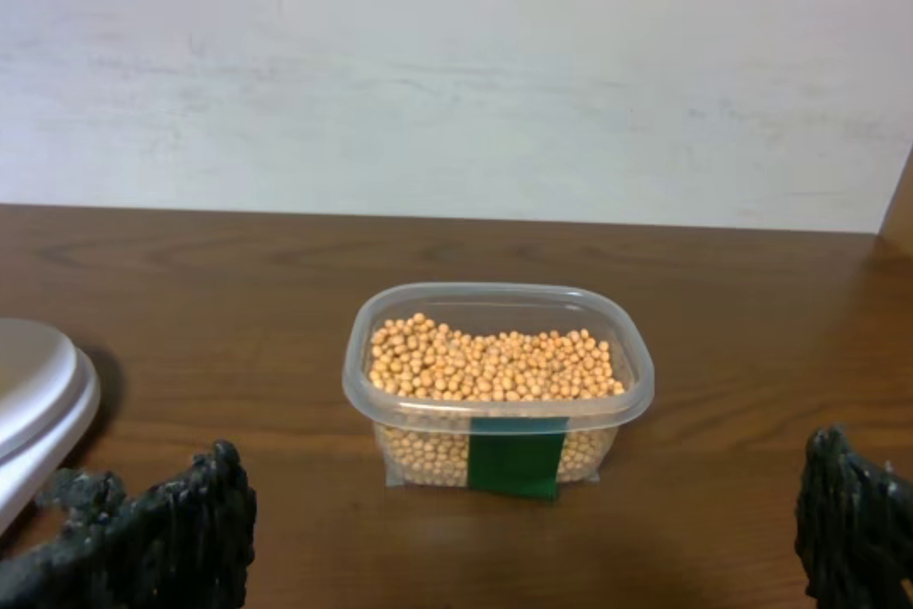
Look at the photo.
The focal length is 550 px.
Q1. is the white kitchen scale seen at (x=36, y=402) on the gripper's right side
A1. nope

Q2. Can you confirm the jaws are lined up with the green label to within 5 centimetres?
A2. nope

Q3. How far forward until the jaws are level with the green label? A rough figure will do. Spell it out.
A3. fifteen centimetres

